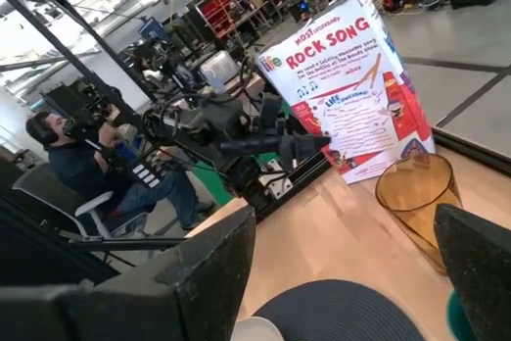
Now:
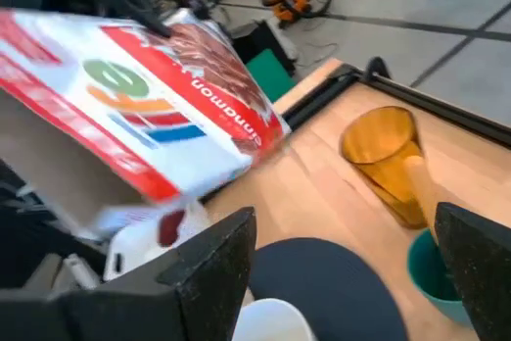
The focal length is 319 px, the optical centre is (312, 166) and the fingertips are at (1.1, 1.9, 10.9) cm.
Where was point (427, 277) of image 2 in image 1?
[465, 330]
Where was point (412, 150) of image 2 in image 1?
[449, 198]
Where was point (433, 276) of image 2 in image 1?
[472, 329]
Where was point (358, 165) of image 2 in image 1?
[394, 211]
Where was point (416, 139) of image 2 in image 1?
[453, 187]
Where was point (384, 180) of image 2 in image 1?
[419, 226]
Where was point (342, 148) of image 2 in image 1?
[378, 195]
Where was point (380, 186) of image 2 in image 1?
[416, 233]
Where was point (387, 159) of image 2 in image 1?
[423, 207]
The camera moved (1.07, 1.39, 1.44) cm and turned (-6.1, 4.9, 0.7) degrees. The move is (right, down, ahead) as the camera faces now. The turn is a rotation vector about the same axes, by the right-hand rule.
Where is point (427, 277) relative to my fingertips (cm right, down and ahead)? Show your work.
In image 1: (465, 330)
Lens distortion: small
Corrected for the turn = (465, 330) rotated by (6.1, -4.9, -0.7) degrees = (428, 283)
Parallax in y = 283 − 277 = 6 px, too small to triangulate
Depth by eye ≈ 31.6 cm
Right of the camera ≈ 11.5 cm
Down from the camera ≈ 11.1 cm
Offset = (right, down, depth) − fingertips = (11.5, 11.1, 31.6) − (1.1, 1.9, 10.9) = (10.4, 9.2, 20.7) cm
Between the fingers? no
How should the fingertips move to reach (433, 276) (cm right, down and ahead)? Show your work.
In image 1: (472, 329)
Lens distortion: small
Corrected for the turn = (472, 329) rotated by (6.1, -4.9, -0.7) degrees = (435, 282)
Parallax in y = 282 − 276 = 6 px, too small to triangulate
Depth by eye ≈ 32.4 cm
Right of the camera ≈ 12.4 cm
Down from the camera ≈ 11.3 cm
Offset = (right, down, depth) − fingertips = (12.4, 11.3, 32.4) − (1.1, 1.9, 10.9) = (11.3, 9.4, 21.5) cm
Between the fingers? no
